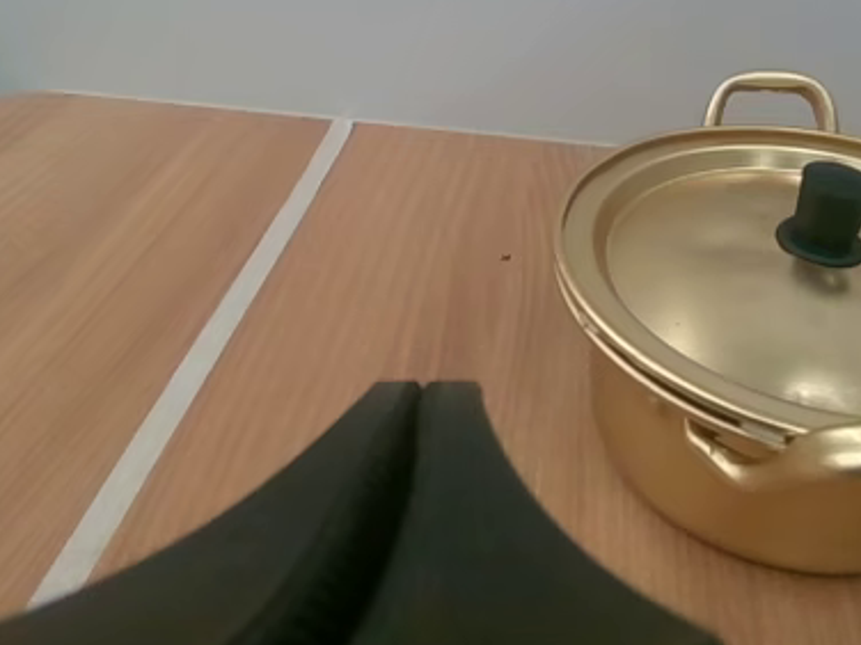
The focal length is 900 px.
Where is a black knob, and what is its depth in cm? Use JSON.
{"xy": [836, 193], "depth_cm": 26.1}
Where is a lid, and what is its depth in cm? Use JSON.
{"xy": [807, 280], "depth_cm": 26.3}
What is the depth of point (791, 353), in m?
0.240
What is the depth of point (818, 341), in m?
0.243
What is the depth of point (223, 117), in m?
0.500
